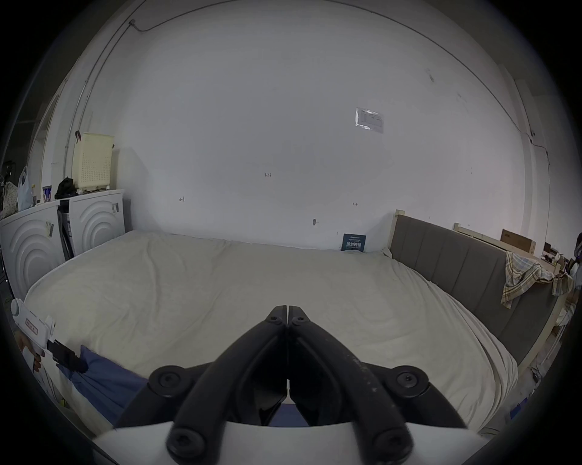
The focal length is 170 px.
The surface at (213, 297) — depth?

51.5 centimeters

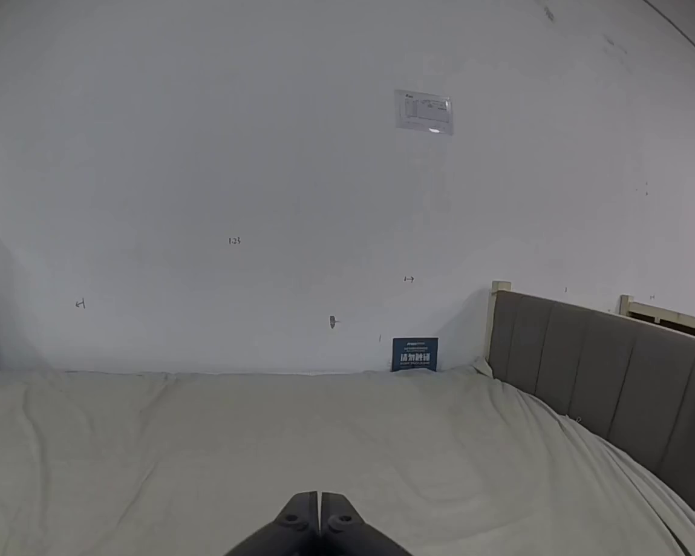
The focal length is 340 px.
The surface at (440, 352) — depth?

124.9 centimeters

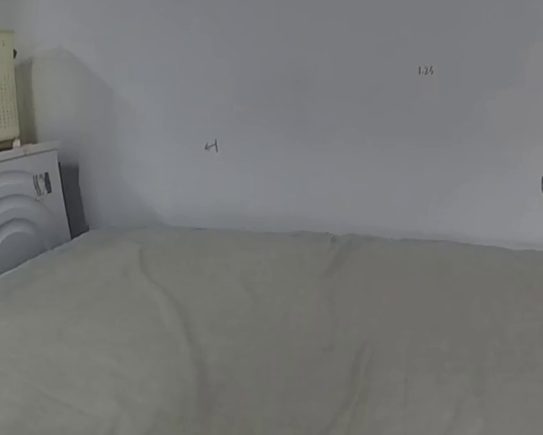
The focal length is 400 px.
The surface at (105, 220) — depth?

147.7 centimeters

